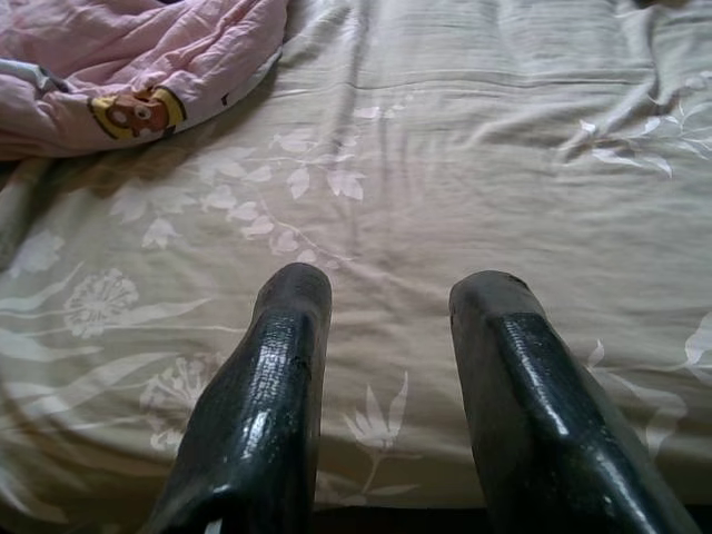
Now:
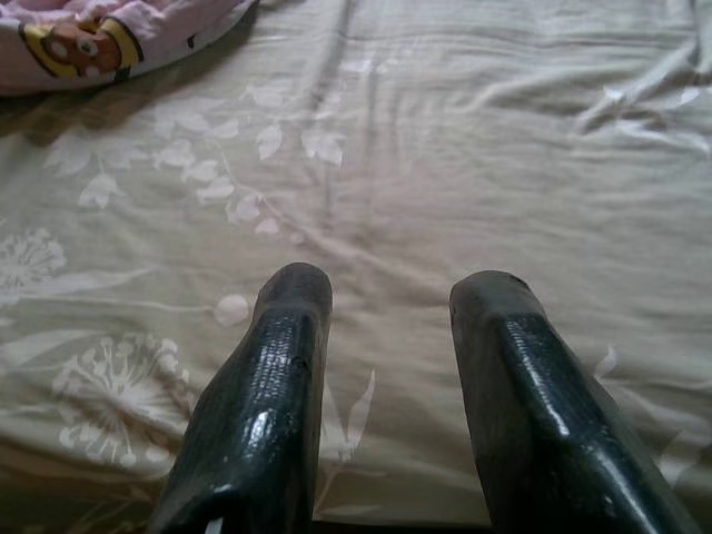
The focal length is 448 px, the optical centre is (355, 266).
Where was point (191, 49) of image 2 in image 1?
[225, 106]
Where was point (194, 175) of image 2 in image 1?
[237, 215]
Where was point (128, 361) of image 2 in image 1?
[200, 376]
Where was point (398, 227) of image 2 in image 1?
[416, 251]
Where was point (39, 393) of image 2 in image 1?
[129, 406]
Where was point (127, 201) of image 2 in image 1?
[184, 242]
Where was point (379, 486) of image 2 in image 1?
[418, 468]
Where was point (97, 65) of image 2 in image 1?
[149, 126]
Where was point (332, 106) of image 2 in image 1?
[350, 149]
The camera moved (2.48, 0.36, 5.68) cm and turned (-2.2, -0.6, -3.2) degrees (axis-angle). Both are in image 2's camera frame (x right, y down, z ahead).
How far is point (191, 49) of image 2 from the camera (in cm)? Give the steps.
In image 1: (225, 106)
Lens distortion: small
Corrected for the turn = (225, 106) rotated by (2.2, 0.6, 3.2) degrees = (238, 80)
Shift in x = 238 - 191 = 47 px
Pixels from centre = 238 - 355 = -117 px
Depth = (focal length * move right - pixels from centre * move ahead) / shift = (448 * 2.48 - (-117) * 5.68) / 47 = (1111.04 - (-664.56)) / 47 = 1775.6 / 47 = 37.8 cm
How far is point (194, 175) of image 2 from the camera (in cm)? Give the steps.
In image 1: (237, 215)
Lens distortion: small
Corrected for the turn = (237, 215) rotated by (2.2, 0.6, 3.2) degrees = (245, 191)
Shift in x = 245 - 194 = 51 px
Pixels from centre = 245 - 355 = -110 px
Depth = (focal length * move right - pixels from centre * move ahead) / shift = (448 * 2.48 - (-110) * 5.68) / 51 = (1111.04 - (-624.8)) / 51 = 1735.84 / 51 = 34.0 cm
